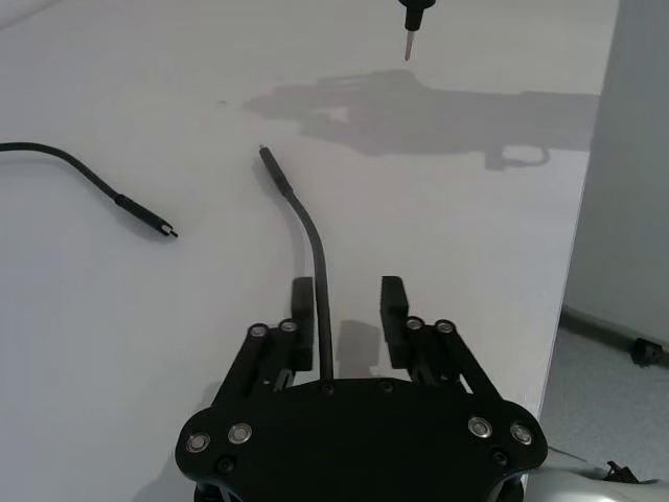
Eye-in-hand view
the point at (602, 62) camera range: 0.326 m.
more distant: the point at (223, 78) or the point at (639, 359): The point at (639, 359).
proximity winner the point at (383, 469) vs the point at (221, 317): The point at (383, 469).
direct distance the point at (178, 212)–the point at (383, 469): 0.186 m.
